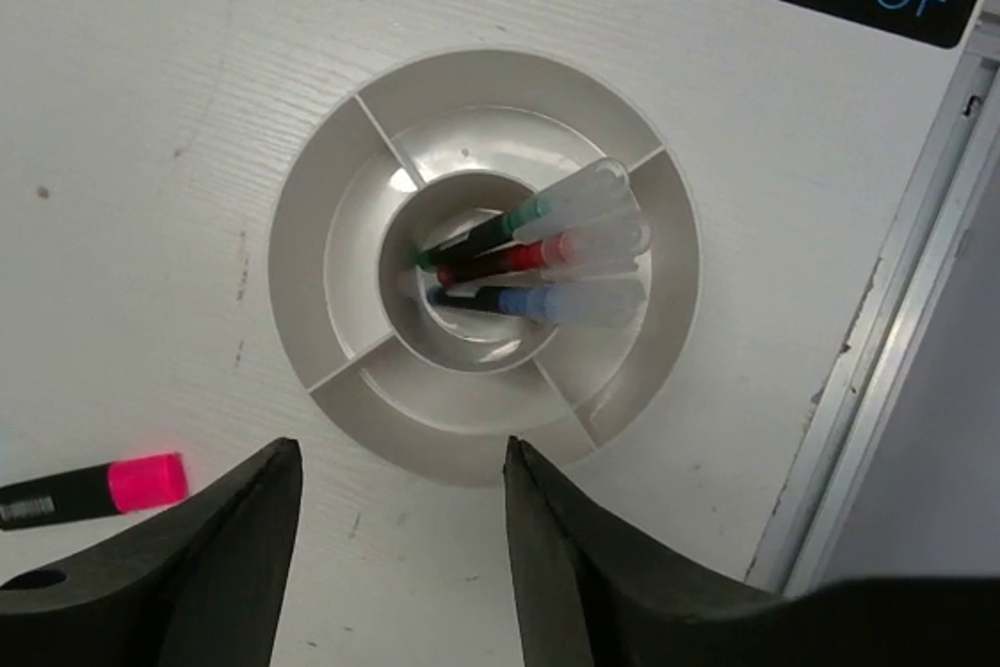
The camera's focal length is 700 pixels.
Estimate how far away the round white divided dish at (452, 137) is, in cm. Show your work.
Actual size ≈ 14.7 cm
Edges: (274, 318), (691, 210)
Size in pixels = √((691 - 274)² + (318 - 210)²) = 431 px
Distance = focal length · actual size / size in pixels = 700 · 14.7 / 431 = 23.9 cm
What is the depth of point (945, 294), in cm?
32.9
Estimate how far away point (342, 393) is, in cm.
26.8
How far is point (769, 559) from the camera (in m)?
0.34
